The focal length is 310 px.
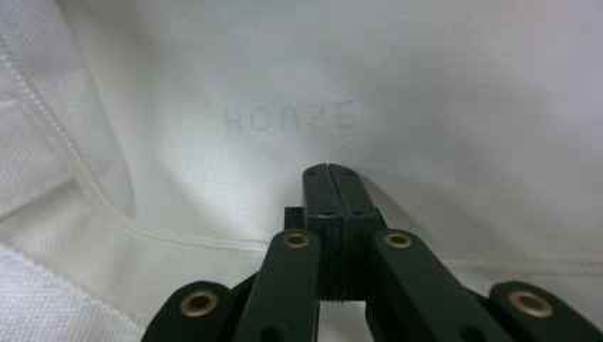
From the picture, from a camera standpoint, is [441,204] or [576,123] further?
[441,204]

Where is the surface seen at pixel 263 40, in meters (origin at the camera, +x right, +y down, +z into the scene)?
(-0.016, -0.056, 0.132)

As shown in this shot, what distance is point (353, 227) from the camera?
3.08 inches

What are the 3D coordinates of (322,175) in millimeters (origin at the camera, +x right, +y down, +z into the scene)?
(8, 2, 112)

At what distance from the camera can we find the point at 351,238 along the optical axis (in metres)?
0.079

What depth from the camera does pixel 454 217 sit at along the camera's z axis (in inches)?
5.10

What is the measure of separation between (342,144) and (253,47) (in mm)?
57

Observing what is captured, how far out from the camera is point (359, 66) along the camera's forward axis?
110 mm

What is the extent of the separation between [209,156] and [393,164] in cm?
7.8

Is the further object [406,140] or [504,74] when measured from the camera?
[406,140]

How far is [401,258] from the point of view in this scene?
0.066 m

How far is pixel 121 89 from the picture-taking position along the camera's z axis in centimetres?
13.7

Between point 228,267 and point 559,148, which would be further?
point 228,267

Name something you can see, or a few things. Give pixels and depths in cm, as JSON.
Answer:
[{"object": "bag", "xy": [214, 86], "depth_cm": 14.3}]

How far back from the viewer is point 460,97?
0.347 ft

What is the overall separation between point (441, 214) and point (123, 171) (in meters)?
0.143

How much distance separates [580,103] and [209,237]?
0.146 m

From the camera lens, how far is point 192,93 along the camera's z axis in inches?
5.71
